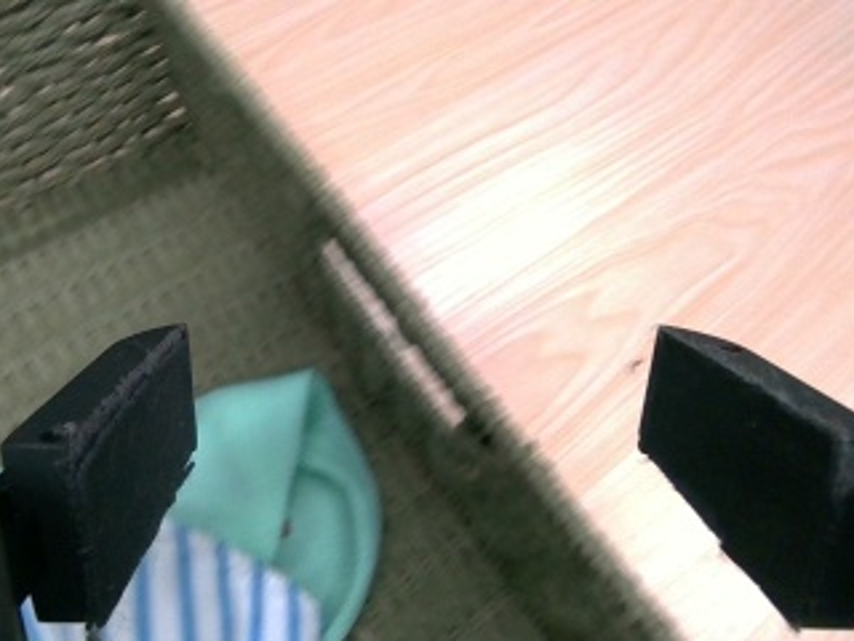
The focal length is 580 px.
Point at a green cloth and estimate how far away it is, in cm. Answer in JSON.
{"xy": [278, 487], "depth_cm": 22.2}
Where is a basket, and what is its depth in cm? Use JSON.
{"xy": [86, 206], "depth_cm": 30.5}
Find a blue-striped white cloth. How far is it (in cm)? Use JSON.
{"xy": [204, 594], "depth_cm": 19.8}
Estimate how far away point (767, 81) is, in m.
0.37
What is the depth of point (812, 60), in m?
0.38
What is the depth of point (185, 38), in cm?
21.4
